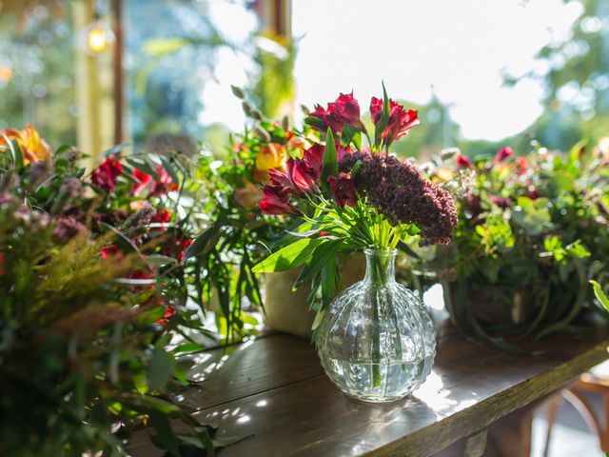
### What depth does the camera see the floral arrangement @ (240, 216) at (cm)? Leave out the unit.
83.0

### Estimate the true distance between the floral arrangement @ (240, 216) and the flower bouquet @ (371, 225). Report lengths in cm. Leave out the unit.
17.9

### Straight-line distance, the dark red flower @ (403, 195) to the green stem in vase @ (377, 288) (cm)? Leave out the unit.
10.5

### How far is the green leaf @ (289, 256) away from the clear glass vase @ (377, 335) (cm)? Leave out the unit.
9.5

### How much distance separates the camera from the green stem in vase @ (377, 288) (cm)? Leave out the unit.
70.6

### If I'm looking through this camera, how far away is the clear glass vase @ (377, 335) (cm)? Leave out the unit.
68.5

### Is the flower bouquet @ (371, 225) more distant from the camera than 90 cm? Write 1 for yes and 0 for no.
0

